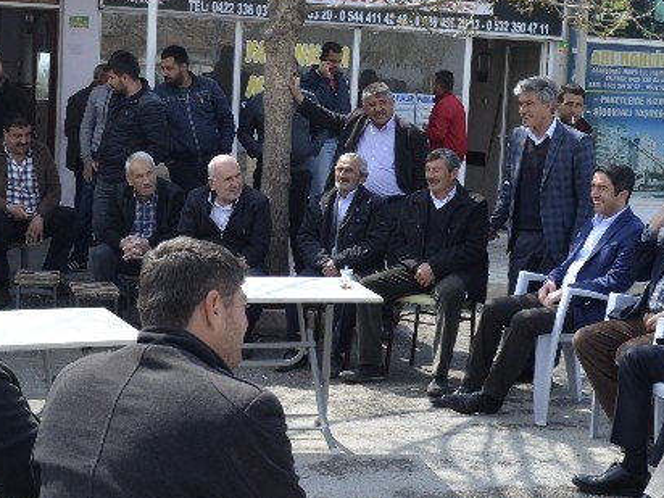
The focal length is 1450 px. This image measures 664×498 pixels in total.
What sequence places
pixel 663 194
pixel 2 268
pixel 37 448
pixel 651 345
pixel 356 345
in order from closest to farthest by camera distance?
1. pixel 37 448
2. pixel 651 345
3. pixel 356 345
4. pixel 2 268
5. pixel 663 194

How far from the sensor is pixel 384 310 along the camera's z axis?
8.92 m

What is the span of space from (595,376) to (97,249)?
3773mm

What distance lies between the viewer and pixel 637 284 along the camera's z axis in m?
7.62

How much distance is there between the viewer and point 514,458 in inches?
277

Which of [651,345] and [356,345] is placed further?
[356,345]

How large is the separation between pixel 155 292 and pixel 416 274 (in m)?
5.56

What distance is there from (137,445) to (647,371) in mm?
3972

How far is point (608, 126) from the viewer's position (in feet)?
53.6

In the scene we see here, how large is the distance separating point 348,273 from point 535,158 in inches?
60.8

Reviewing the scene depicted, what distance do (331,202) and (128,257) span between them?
54.3 inches

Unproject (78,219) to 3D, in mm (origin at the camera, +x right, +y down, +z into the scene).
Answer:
(-1957, -223, 11121)

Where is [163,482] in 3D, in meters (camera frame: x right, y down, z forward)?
(-0.35, 0.48, 2.99)

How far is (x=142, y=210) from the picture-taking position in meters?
9.62

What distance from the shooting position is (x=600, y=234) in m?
7.81

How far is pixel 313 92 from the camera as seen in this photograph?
1240 centimetres

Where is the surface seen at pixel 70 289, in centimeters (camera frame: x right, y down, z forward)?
(-166, 26, 918)

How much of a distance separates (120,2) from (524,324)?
273 inches

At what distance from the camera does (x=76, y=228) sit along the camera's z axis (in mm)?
11055

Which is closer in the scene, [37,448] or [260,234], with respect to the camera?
[37,448]

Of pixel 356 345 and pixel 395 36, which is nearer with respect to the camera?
pixel 356 345

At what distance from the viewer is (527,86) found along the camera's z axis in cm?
913

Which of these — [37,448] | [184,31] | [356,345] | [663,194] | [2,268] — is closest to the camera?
[37,448]
